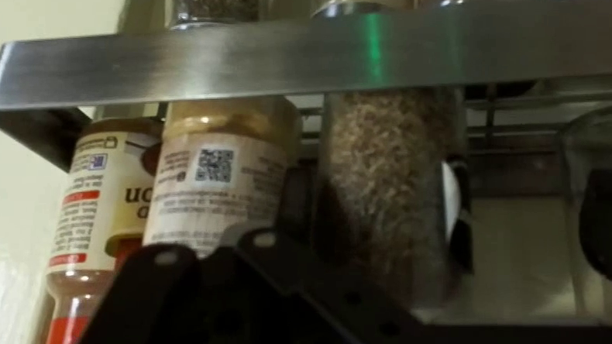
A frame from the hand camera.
point (327,132) to the shiny steel spice rack seen at (274,62) straight line: 25 millimetres
point (25,194) depth from viewpoint: 238 millimetres
farthest of point (101,177) and the shiny steel spice rack seen at (274,62): point (101,177)
point (425,187) range from camera: 145 millimetres
proximity winner point (180,131) vs point (417,222): point (417,222)
point (327,132) camera range: 160 millimetres
point (129,178) camera range: 192 millimetres
distance from point (25,194) to point (129,178): 72 millimetres
